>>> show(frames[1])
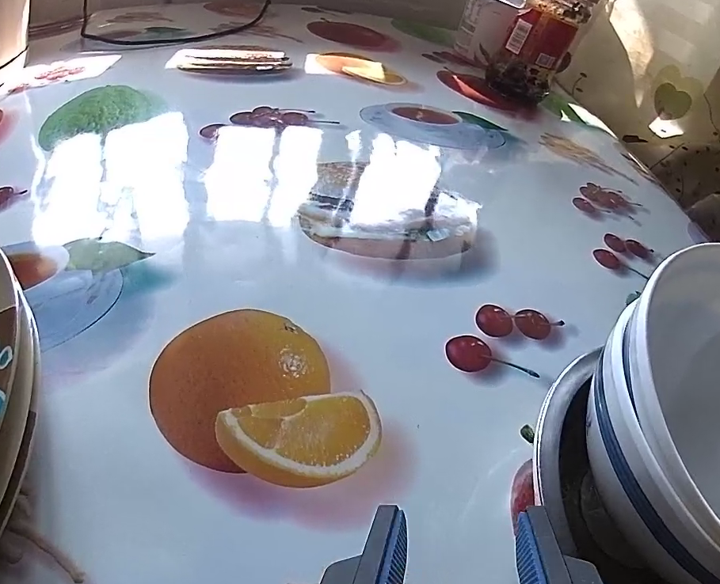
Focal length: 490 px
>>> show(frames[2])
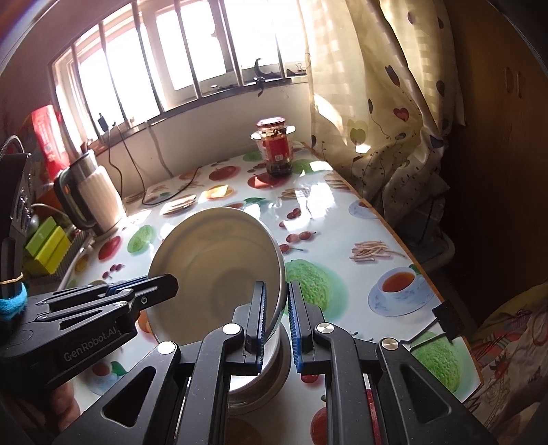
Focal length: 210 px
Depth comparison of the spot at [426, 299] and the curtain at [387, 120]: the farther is the curtain at [387, 120].
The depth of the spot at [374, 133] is 47.6 cm.
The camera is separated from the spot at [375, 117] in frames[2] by 47.6 cm.
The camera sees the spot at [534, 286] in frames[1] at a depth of 23.4 cm.
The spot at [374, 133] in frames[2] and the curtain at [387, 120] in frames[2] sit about 7.4 cm from each other.
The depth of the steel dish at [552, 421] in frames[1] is 13.0 cm.
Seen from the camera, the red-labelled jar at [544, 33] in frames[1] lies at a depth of 37.7 cm.
